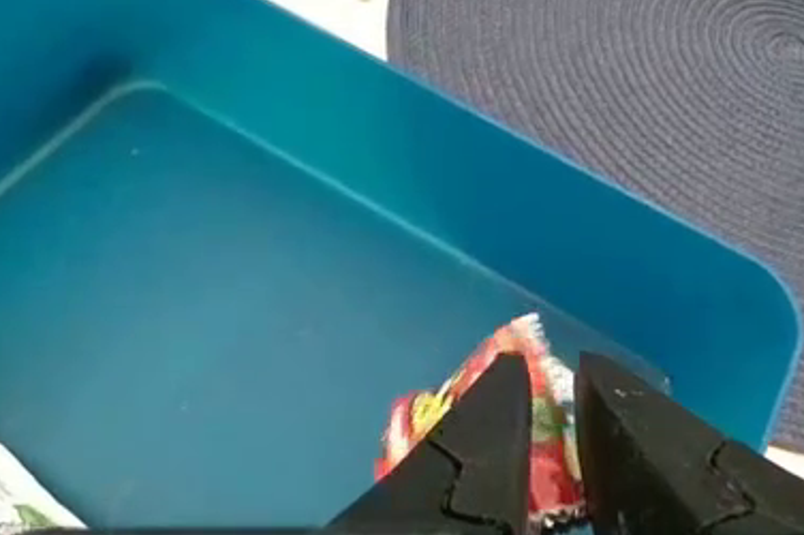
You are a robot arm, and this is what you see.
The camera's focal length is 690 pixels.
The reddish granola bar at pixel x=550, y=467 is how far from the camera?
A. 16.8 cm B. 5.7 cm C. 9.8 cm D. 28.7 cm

C

